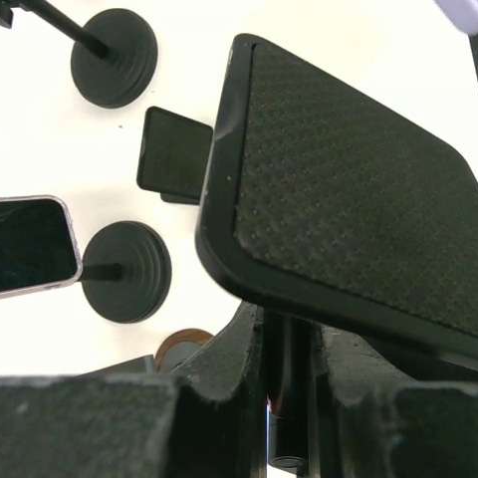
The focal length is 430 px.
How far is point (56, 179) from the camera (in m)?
0.517
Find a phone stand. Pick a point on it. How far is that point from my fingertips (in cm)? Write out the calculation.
Where the fingertips would meet: at (289, 294), depth ~ 14.9 cm
Phone stand: at (125, 278), depth ~ 46.0 cm
Forward = object depth - fingertip depth = 46.0 - 14.9 = 31.1 cm
Right of the fingertips ~ -17.9 cm
Down from the fingertips ~ 2.2 cm
Total distance = sqrt(forward**2 + right**2 + down**2) = sqrt(31.1**2 + (-17.9)**2 + 2.2**2) = 36.0 cm
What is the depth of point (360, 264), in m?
0.066
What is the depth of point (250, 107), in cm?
7.5
